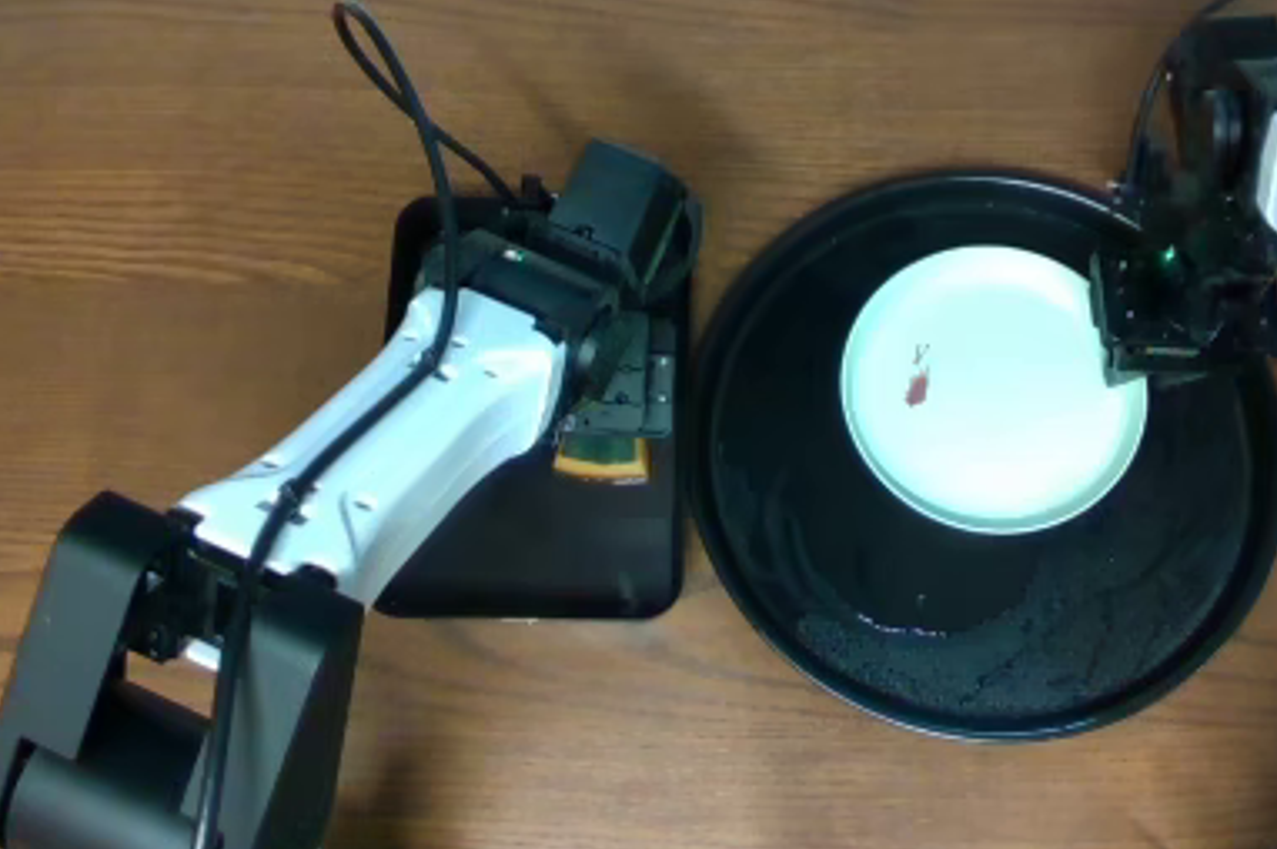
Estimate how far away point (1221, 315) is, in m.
0.81
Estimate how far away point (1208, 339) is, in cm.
83.1
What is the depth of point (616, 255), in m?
0.69
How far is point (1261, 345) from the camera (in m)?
0.83
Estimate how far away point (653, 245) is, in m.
0.72
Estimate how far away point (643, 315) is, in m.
0.81
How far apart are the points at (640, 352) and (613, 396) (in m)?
0.03
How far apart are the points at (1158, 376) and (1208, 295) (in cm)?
12.9
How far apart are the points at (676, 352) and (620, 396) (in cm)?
4.4
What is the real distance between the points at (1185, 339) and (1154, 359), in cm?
2.0
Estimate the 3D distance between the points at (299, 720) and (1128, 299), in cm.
54.8
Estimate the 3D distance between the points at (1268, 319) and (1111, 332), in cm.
9.2
